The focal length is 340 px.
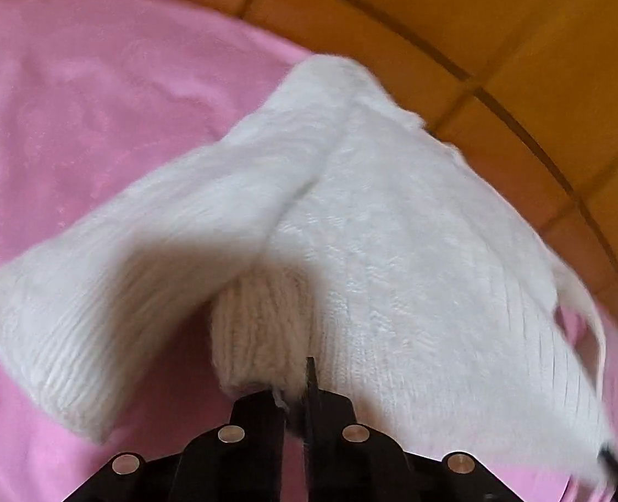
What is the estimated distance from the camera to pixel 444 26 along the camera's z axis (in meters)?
0.393

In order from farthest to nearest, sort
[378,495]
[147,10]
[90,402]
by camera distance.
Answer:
[147,10], [90,402], [378,495]

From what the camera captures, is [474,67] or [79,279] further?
[474,67]

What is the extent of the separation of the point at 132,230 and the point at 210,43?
266mm

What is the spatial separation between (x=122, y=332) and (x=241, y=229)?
0.224 feet

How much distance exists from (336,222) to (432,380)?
10.2 cm

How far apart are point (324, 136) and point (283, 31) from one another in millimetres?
321

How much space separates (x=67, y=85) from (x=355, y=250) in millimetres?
231

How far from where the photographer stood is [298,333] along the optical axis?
0.407 ft

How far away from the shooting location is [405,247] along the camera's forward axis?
21.2 cm

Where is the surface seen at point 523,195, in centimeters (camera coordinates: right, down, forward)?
(43.0, -12.1, 57.4)

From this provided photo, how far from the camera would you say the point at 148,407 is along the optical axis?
0.347 feet

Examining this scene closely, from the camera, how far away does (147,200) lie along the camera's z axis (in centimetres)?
14.4

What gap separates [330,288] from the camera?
159mm

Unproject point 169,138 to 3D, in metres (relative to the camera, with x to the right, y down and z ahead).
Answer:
(-0.085, -0.072, 0.189)

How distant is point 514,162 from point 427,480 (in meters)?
0.628

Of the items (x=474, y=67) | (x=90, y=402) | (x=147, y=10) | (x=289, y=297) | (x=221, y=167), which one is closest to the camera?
(x=90, y=402)

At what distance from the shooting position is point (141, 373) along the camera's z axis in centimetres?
10.6

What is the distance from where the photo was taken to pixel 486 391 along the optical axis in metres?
0.174

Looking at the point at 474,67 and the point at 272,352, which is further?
the point at 474,67

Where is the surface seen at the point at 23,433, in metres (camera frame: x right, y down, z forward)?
(-0.101, 0.062, 0.074)

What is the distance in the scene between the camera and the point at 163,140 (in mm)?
185

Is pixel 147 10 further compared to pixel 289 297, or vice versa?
pixel 147 10
